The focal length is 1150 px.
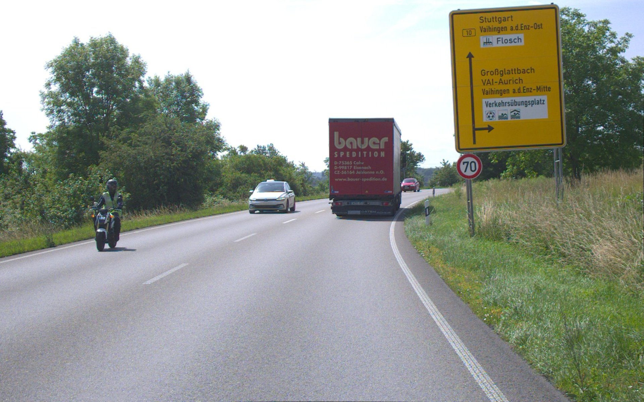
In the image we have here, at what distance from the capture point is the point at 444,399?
808 centimetres

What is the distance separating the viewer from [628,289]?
1408cm

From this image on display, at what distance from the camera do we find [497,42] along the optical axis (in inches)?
1038

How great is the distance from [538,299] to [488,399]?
5.06 m

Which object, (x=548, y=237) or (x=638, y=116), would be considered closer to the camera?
(x=548, y=237)

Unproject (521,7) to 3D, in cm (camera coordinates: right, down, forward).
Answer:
(462, -431, 2633)

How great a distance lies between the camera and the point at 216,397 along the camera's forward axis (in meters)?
8.09

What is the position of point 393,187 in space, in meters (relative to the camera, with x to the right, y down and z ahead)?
(2.82, -0.38, 44.16)

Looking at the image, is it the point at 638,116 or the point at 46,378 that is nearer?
the point at 46,378

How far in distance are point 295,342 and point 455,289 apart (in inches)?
222

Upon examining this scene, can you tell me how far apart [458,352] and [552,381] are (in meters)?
1.52

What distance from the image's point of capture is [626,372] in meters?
9.15

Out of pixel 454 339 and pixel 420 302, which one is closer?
pixel 454 339

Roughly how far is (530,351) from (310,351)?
76.8 inches

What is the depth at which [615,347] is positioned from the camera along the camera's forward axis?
31.8 feet

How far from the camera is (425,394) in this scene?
8231 millimetres

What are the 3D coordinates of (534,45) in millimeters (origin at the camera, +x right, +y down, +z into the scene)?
(4912, -3442, 26295)

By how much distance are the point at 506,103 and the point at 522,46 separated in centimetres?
135

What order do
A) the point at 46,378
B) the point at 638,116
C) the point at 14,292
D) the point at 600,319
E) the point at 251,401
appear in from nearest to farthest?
the point at 251,401 < the point at 46,378 < the point at 600,319 < the point at 14,292 < the point at 638,116

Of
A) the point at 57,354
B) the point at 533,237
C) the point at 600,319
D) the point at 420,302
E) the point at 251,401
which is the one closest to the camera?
the point at 251,401

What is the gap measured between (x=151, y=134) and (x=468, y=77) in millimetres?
42632

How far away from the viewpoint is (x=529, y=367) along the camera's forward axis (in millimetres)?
9481

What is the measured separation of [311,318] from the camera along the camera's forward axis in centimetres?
1258
